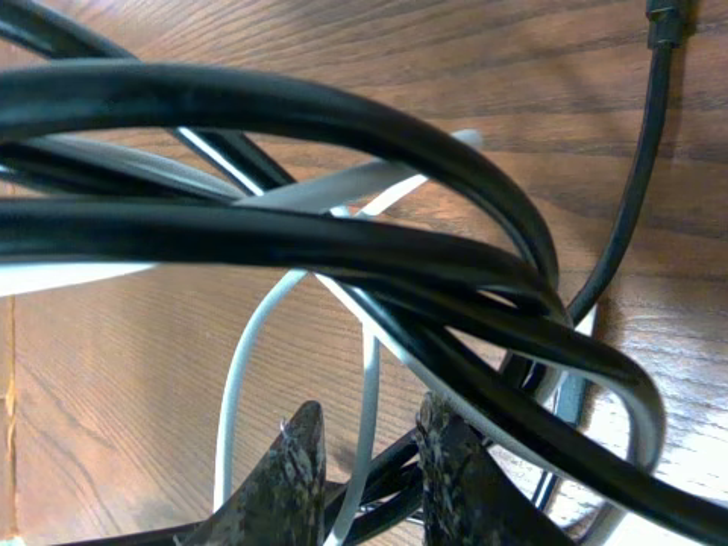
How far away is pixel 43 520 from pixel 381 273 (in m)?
0.741

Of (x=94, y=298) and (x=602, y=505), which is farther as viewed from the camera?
(x=94, y=298)

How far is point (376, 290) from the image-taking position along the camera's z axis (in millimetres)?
66

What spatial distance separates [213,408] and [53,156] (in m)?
0.252

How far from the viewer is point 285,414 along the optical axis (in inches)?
9.42

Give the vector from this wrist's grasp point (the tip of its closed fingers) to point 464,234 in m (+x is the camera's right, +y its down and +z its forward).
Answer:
(0.034, -0.047, 0.071)

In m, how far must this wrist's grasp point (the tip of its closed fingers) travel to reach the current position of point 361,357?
0.106

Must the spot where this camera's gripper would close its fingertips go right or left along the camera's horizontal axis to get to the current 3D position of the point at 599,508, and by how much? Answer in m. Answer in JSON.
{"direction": "right", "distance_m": 0.066}

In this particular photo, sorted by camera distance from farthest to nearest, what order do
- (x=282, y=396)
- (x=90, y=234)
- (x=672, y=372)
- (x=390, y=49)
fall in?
(x=282, y=396) > (x=390, y=49) > (x=672, y=372) > (x=90, y=234)

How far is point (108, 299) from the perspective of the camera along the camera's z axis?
415 millimetres

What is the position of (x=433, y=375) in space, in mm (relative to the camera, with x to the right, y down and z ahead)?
(10, 15, 74)

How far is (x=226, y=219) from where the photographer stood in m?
0.055

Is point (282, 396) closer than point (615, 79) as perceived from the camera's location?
No

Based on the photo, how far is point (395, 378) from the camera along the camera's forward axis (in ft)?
0.618

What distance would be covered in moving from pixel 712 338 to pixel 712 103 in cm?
5.6

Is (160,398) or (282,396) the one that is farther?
(160,398)

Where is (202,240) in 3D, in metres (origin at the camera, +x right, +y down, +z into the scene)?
(-0.018, -0.004, 0.054)

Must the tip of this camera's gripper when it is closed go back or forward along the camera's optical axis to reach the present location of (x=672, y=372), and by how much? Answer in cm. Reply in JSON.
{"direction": "forward", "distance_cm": 2.8}

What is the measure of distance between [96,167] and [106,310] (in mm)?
401

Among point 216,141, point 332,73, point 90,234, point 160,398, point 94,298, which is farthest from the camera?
point 94,298

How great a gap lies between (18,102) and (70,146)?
15mm

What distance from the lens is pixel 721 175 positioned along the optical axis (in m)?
0.115

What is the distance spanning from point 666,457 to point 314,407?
0.095 metres

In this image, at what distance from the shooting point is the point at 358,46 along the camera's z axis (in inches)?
7.84

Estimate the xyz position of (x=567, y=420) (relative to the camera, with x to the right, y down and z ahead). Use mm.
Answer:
(58, 42, 140)

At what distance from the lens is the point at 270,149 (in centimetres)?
24.4

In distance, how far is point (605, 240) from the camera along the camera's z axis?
0.439 feet
